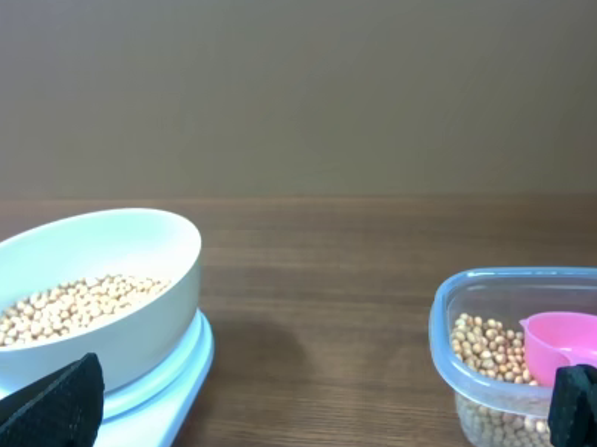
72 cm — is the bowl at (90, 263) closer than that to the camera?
Yes

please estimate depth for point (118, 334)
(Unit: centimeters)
27.6 cm, roughly.

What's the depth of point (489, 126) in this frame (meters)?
0.559 m, roughly.

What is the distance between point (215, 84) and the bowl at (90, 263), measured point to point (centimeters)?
~29.5 cm

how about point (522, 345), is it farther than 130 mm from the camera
Yes

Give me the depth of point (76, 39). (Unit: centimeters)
I'd say 61.8 cm.

